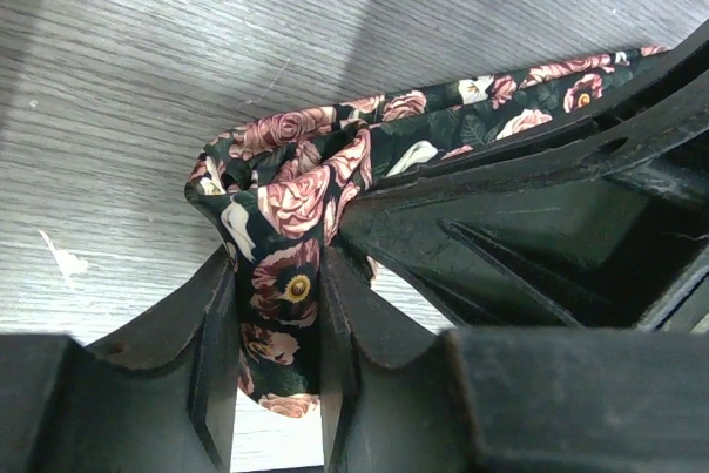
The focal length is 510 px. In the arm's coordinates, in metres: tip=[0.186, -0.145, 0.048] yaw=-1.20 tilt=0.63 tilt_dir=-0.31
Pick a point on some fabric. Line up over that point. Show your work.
Fabric: pixel (366, 143)
Spot straight below the gripper: (235, 208)
Error right in the picture ~ 0.038 m
Error up in the picture ~ 0.026 m
Picture right, in the arm's axes = (cos(yaw), sin(yaw)) = (cos(-1.20), sin(-1.20)) = (0.362, -0.932)
Picture up, in the arm's axes = (-sin(yaw), cos(yaw)) = (0.932, 0.362)
Move = error right * picture right + error up * picture up = 0.038 * (0.362, -0.932) + 0.026 * (0.932, 0.362) = (0.038, -0.026) m
Goal = tip + move = (0.186, -0.145) + (0.038, -0.026) = (0.224, -0.171) m
Distance to move = sqrt(0.038**2 + (-0.026)**2) = 0.046 m
Lined up before the move (within 0.02 m)? 0.046 >= 0.02, so no
